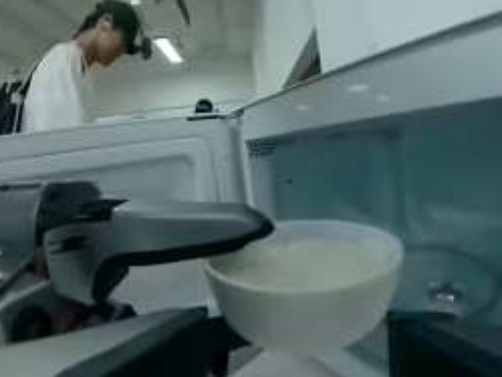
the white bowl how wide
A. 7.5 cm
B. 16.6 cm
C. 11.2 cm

A

